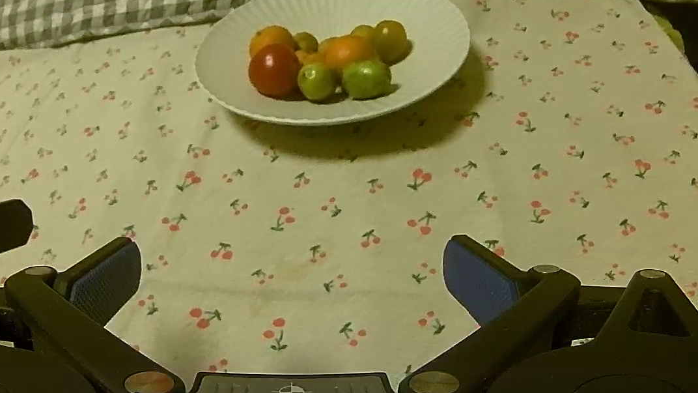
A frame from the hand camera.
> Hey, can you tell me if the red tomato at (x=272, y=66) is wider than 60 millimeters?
No
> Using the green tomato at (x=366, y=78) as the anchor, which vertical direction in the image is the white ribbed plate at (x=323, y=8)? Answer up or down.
Up
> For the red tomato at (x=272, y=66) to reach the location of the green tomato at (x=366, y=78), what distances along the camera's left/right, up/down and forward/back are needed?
Right 64 millimeters, down 10 millimeters, back 21 millimeters
